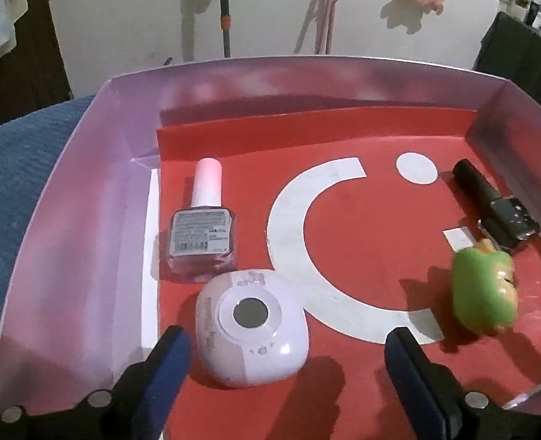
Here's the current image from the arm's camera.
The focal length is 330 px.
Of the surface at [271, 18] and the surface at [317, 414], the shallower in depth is the surface at [317, 414].
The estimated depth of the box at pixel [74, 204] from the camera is 13.5 centimeters.
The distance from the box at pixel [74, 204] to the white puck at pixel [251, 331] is 9.9 centimeters.
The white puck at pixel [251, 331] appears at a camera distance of 12.1 centimeters.
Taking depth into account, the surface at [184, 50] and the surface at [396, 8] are 83.7 centimeters apart.
